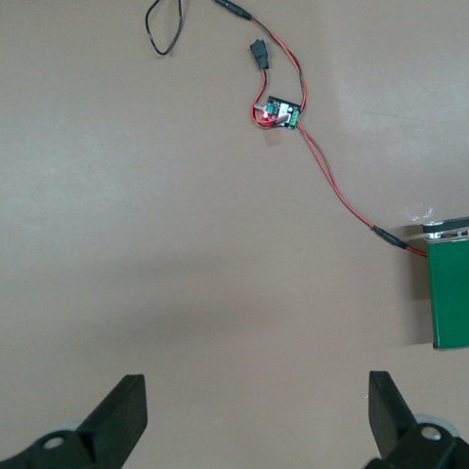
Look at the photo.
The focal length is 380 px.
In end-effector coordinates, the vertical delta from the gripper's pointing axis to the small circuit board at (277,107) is 0.215 metres up.
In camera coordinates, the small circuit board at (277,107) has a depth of 0.538 metres.
